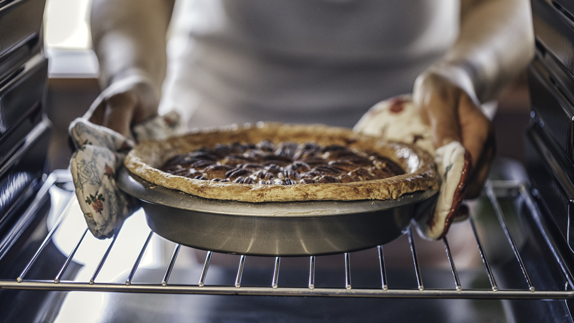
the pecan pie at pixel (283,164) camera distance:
0.59 m
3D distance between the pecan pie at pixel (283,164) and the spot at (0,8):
0.25 m
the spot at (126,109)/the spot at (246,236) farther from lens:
the spot at (126,109)
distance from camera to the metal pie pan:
0.47 m
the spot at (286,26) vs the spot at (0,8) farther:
the spot at (286,26)
